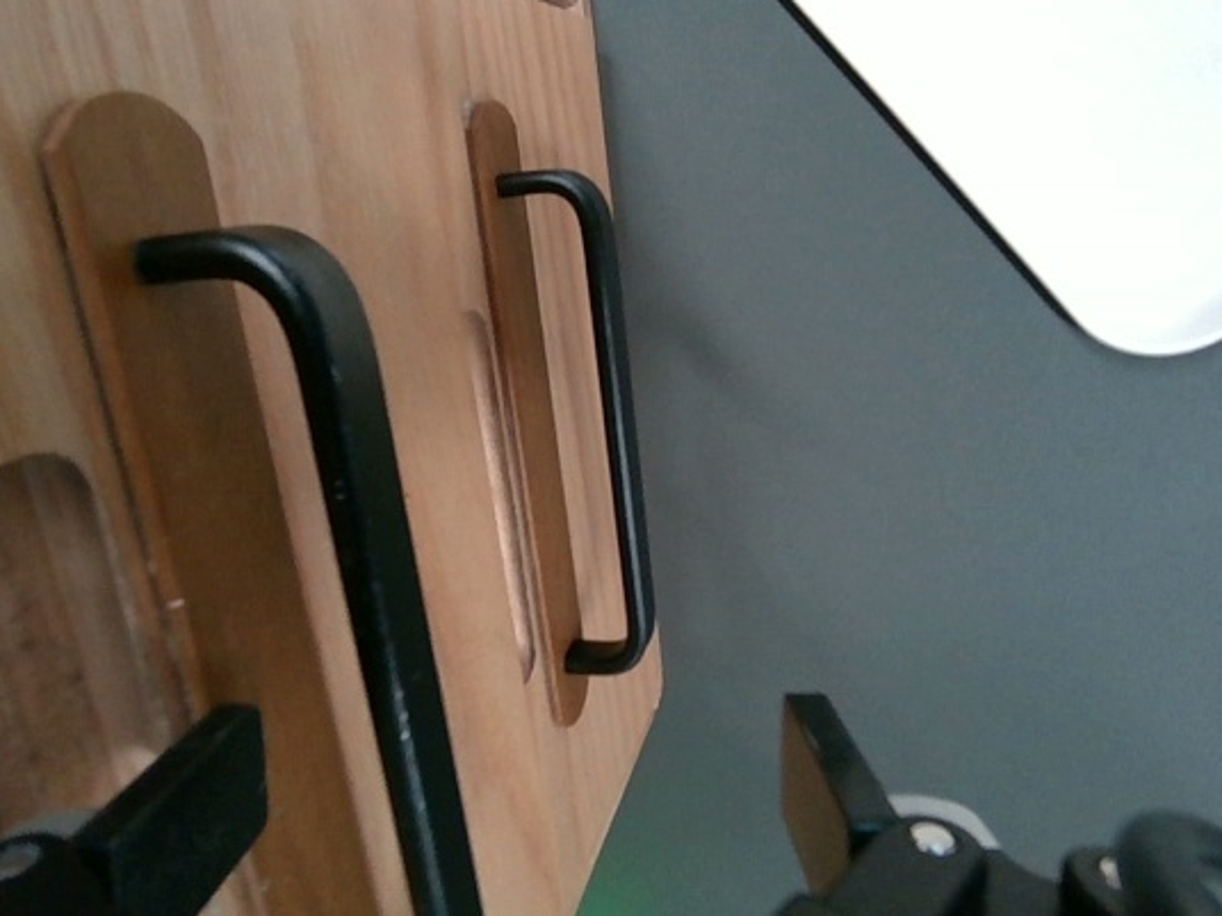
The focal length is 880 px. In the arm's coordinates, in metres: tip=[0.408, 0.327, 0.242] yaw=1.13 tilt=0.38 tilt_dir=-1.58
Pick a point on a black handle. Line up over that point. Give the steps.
Black handle: pixel (591, 657)
Spot straight below the gripper: (747, 369)
Error right in the picture ≈ -0.028 m
Error up in the picture ≈ -0.071 m
Picture right, in the arm's axes = (cos(yaw), sin(yaw)) = (cos(1.13), sin(1.13)) = (0.427, 0.904)
Picture up, in the arm's axes = (-sin(yaw), cos(yaw)) = (-0.904, 0.427)
Move = error right · picture right + error up · picture up = -0.028 · (0.427, 0.904) + (-0.071) · (-0.904, 0.427) = (0.052, -0.056) m
Goal = tip + move = (0.408, 0.327) + (0.052, -0.056) = (0.460, 0.271) m
Distance to move = √(0.052² + (-0.056)²) = 0.076 m
Lined up before moving (within 0.02 m)? 0.076 ≥ 0.02, so no
